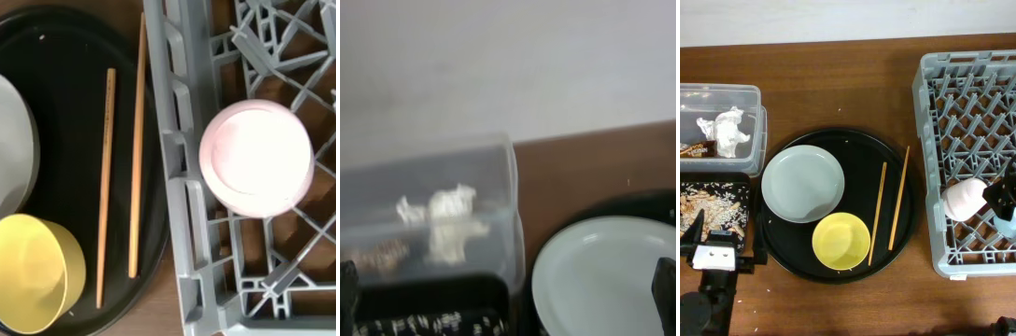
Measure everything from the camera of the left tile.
Prompt: How wide is the pink cup at (255, 158), so I know how far to open the claw? In cm, please. Use a full sentence.
Response: A grasp on the pink cup at (255, 158) requires a jaw opening of about 5.7 cm.

Prompt: How far is the pink cup at (255, 158) from me, looking through this camera? In cm, please. Use a full sentence.
Response: The pink cup at (255, 158) appears at a camera distance of 20.7 cm.

